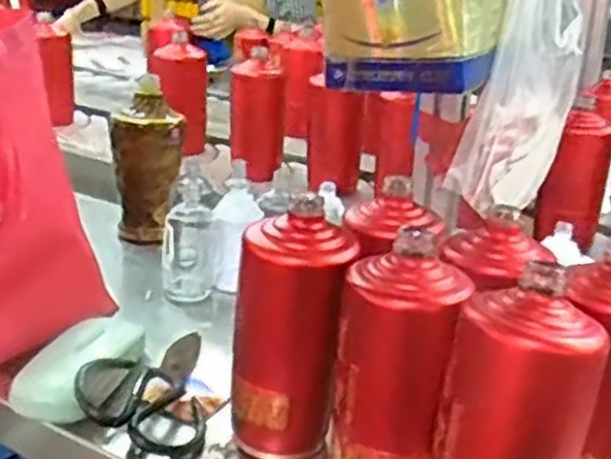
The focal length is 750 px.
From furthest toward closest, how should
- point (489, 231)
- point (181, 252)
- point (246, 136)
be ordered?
point (246, 136), point (181, 252), point (489, 231)

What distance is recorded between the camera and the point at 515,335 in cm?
39.5

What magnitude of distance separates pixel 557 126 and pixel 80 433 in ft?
1.635

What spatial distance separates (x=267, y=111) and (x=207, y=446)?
63.2 cm

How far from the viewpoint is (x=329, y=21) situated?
24.16 inches

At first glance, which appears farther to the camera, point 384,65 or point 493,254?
point 384,65

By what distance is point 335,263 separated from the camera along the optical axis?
50.8cm

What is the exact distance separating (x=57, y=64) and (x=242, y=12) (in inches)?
31.83

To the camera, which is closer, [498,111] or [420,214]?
[420,214]

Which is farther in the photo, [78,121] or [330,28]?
[78,121]

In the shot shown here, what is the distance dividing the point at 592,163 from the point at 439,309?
1.684ft

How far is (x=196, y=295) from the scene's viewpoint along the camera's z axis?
2.636ft

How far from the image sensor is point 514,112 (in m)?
0.680

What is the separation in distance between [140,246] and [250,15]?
1.224 m

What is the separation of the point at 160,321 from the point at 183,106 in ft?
1.853

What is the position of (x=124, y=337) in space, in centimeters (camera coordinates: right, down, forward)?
(-15.8, 9.4, 66.7)

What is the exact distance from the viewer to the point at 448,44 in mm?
595

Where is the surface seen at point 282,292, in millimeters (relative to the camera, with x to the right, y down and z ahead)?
(-16, 44, 530)

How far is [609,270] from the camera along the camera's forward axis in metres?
0.473

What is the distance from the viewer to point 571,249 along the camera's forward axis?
2.599ft

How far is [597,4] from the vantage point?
1.208 metres

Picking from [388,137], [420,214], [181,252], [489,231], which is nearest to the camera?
[489,231]

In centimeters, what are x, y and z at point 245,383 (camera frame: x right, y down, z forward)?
(-4.3, 11.1, 55.0)
